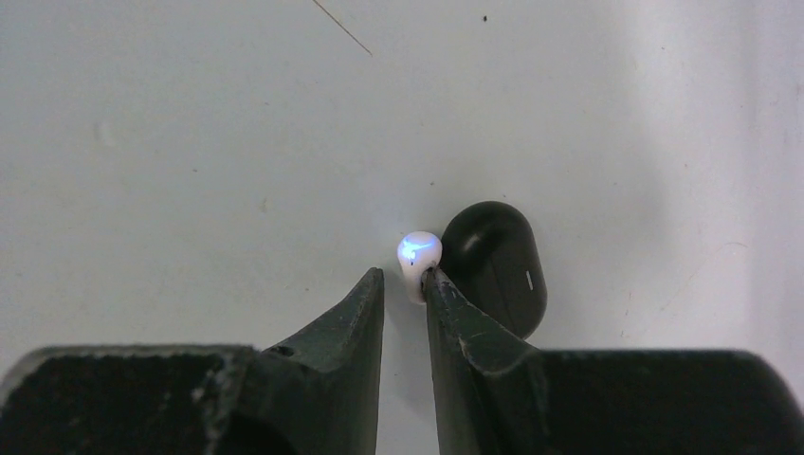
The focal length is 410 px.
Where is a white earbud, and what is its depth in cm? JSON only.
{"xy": [417, 250], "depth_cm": 14.3}
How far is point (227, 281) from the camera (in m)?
0.128
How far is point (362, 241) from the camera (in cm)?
14.5
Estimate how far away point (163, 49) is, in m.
0.102
